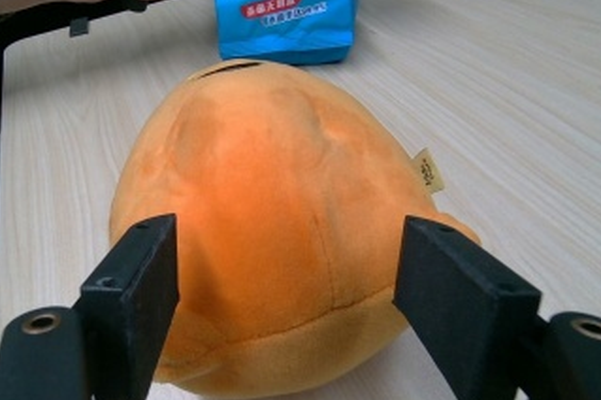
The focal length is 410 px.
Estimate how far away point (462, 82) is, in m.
0.309
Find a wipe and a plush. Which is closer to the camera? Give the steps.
Wipe: at (283, 25), depth ≈ 32.4 cm
Plush: at (279, 172), depth ≈ 9.8 cm
Compare the depths: 9.8 < 32.4
Answer: plush
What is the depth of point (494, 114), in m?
0.280
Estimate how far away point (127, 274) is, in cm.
7.0
